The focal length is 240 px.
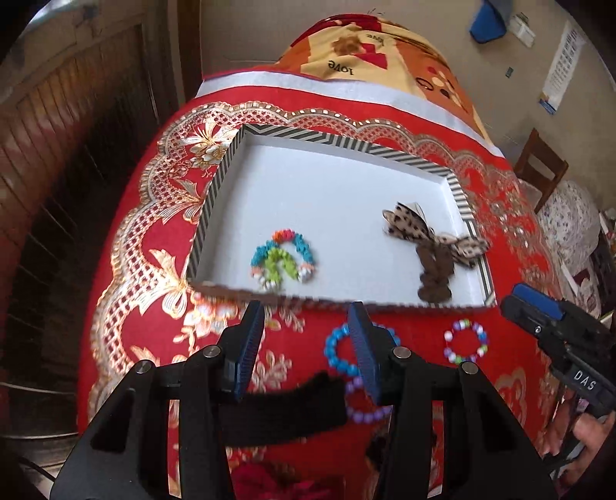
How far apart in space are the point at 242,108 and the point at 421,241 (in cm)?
31.8

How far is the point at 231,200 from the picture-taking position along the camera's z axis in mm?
254

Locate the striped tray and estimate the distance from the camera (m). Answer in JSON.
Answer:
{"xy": [216, 185], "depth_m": 0.227}

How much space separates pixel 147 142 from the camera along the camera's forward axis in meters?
0.43

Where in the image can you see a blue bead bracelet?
(339, 352)

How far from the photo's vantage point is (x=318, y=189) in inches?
11.14

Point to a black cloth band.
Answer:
[293, 404]

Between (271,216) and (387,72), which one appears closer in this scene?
(271,216)

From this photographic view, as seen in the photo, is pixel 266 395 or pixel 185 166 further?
pixel 185 166

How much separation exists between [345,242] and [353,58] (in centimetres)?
38.3

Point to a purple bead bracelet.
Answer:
[362,408]

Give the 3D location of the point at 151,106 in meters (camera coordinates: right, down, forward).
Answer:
(-0.368, -0.348, 0.399)

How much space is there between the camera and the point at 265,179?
278 mm

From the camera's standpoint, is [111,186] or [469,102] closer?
[111,186]

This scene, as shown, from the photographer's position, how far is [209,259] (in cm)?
21.2

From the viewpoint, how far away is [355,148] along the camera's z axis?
1.004 ft

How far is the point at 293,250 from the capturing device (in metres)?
0.23

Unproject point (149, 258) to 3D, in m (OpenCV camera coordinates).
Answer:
(-0.163, 0.007, 0.210)

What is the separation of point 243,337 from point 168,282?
0.521 ft

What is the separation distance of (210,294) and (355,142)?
0.26 meters

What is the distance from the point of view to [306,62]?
1.121ft
